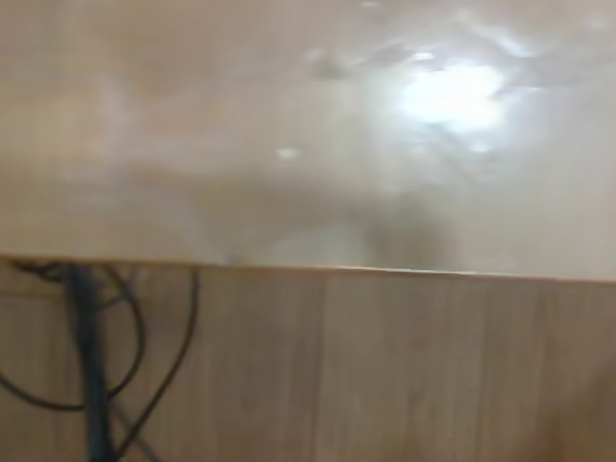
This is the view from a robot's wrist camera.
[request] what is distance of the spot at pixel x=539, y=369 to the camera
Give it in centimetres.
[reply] 87.6
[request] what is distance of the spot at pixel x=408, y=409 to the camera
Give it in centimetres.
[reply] 87.4
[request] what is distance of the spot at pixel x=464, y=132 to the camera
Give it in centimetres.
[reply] 24.8
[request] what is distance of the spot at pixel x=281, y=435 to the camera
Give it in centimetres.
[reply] 87.2
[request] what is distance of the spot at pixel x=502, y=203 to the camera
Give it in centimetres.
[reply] 25.1
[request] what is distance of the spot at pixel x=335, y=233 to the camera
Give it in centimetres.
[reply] 25.1
